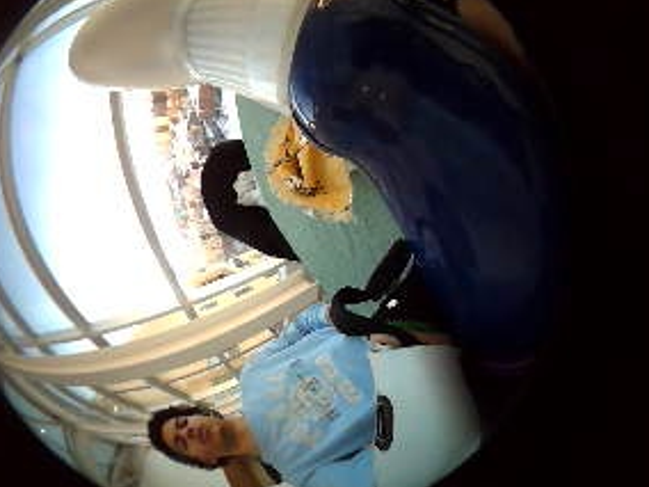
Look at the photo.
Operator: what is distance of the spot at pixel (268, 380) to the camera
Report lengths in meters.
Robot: Close to 0.422 m.
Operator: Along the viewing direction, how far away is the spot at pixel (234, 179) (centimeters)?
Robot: Close to 65.4 cm.
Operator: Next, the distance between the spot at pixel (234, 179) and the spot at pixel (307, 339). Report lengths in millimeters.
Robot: Best guess: 673 mm.
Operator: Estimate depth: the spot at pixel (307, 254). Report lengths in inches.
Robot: I'd say 15.6 in.
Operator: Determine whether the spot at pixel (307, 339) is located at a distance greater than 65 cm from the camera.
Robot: No.
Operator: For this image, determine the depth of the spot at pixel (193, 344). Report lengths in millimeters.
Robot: The camera is 1006 mm from the spot at pixel (193, 344).
